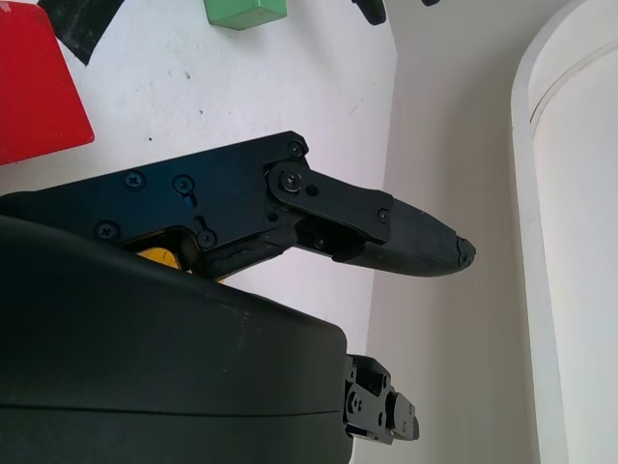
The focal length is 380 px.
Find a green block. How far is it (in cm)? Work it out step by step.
Pixel: (238, 14)
Edges: (208, 14), (286, 14)
Span in pixels = 286 - 208 = 78 px
Real span: about 5.9 cm
Distance from the camera = focal length * real span / span in pixels = 380 * 5.9 / 78 = 28.7 cm
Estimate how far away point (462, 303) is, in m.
0.674
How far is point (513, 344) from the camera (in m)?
0.624
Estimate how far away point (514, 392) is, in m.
0.590
